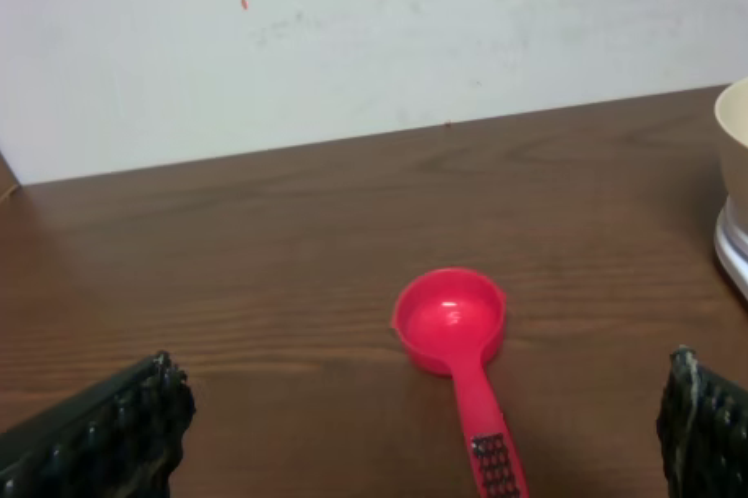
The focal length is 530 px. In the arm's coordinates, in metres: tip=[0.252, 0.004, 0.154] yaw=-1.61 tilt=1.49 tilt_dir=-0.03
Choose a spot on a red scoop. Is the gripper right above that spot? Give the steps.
Red scoop: at (448, 319)
Spot straight below the gripper: below the picture
Gap right in the picture ≈ -0.011 m
Gap up in the picture ≈ 0.181 m
Picture right, in the arm's axes = (cos(yaw), sin(yaw)) = (cos(-1.61), sin(-1.61)) = (-0.039, -0.999)
Picture up, in the arm's axes = (-sin(yaw), cos(yaw)) = (0.999, -0.039)
Move = gap right * picture right + gap up * picture up = -0.011 * (-0.039, -0.999) + 0.181 * (0.999, -0.039) = (0.181, 0.004) m
New position = tip + move = (0.252, 0.004) + (0.181, 0.004) = (0.433, 0.008) m
Distance to move = sqrt(0.181^2 + 0.004^2) = 0.181 m
Lined up (within 0.02 m)? 0.181 >= 0.02, so no
